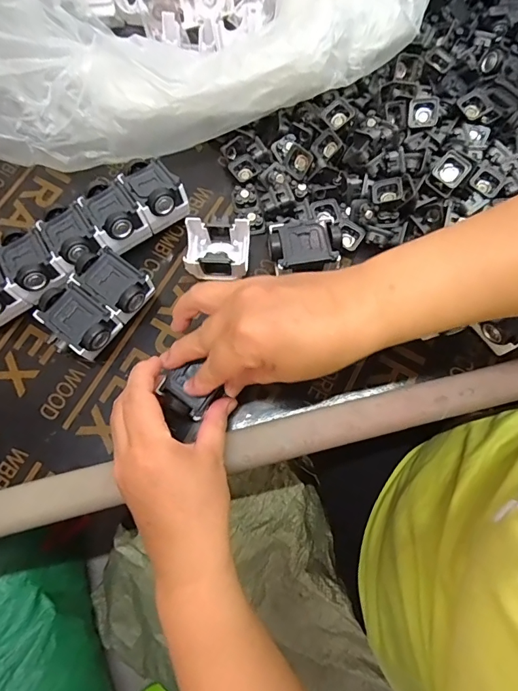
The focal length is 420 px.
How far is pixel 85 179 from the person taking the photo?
1.461 feet

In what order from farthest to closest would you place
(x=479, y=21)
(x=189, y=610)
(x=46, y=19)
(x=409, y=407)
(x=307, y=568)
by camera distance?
1. (x=307, y=568)
2. (x=479, y=21)
3. (x=46, y=19)
4. (x=409, y=407)
5. (x=189, y=610)

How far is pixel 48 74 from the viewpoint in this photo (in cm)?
39.4

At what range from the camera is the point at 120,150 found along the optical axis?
1.350 ft

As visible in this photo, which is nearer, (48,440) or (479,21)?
(48,440)

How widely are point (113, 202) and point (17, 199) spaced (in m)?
0.129

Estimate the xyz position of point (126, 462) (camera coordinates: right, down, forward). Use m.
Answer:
(-0.089, 0.078, 0.285)

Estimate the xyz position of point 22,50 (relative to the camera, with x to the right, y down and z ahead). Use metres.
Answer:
(-0.206, -0.258, 0.371)

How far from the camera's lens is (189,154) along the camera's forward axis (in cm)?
45.1

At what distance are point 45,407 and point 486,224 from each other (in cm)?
37.1

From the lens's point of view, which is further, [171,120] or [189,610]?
[171,120]

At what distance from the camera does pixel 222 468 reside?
310 millimetres

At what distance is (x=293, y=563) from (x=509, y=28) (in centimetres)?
65.8

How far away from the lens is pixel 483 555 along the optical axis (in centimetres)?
23.4

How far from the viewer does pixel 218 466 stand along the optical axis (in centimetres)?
30.7

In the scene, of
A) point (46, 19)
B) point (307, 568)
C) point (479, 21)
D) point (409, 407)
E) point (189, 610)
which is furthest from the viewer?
point (307, 568)

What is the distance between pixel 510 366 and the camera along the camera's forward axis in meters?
0.362

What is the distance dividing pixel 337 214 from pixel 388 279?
6.71 inches

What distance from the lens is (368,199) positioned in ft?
1.323

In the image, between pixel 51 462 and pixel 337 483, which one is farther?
pixel 337 483

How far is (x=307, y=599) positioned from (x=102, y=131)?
598 millimetres

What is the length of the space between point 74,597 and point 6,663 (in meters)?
0.148

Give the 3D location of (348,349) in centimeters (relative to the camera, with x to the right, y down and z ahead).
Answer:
(5.7, 0.2, 26.9)
